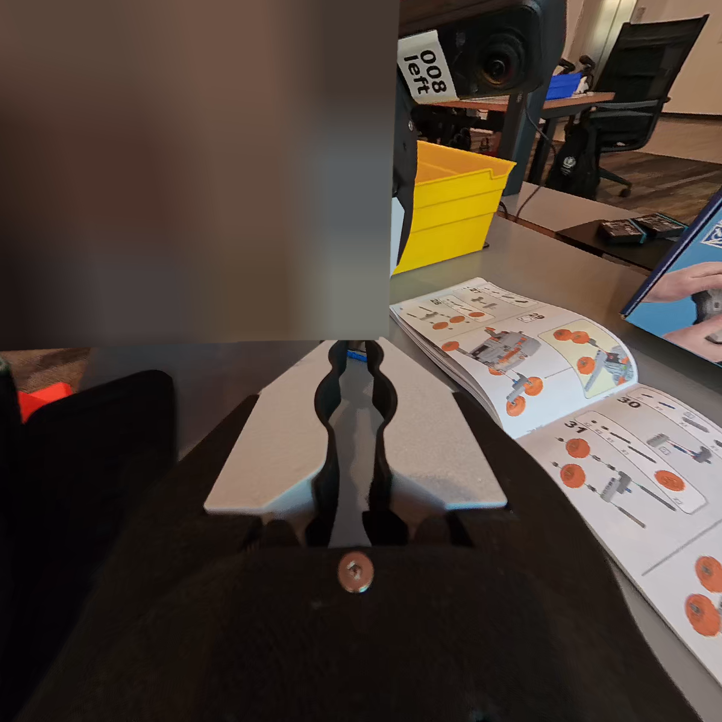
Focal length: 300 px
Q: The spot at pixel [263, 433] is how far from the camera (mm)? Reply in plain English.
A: The spot at pixel [263, 433] is at a depth of 81 mm.
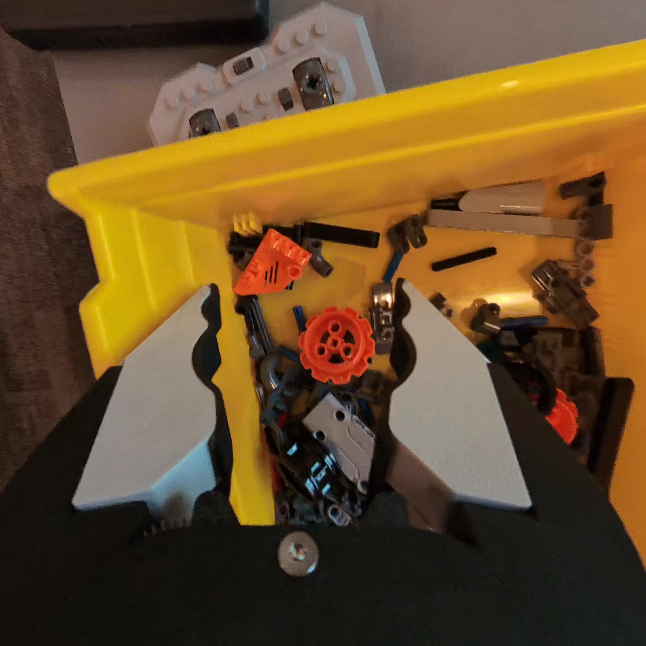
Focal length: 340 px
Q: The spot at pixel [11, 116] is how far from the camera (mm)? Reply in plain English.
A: The spot at pixel [11, 116] is at a depth of 863 mm.
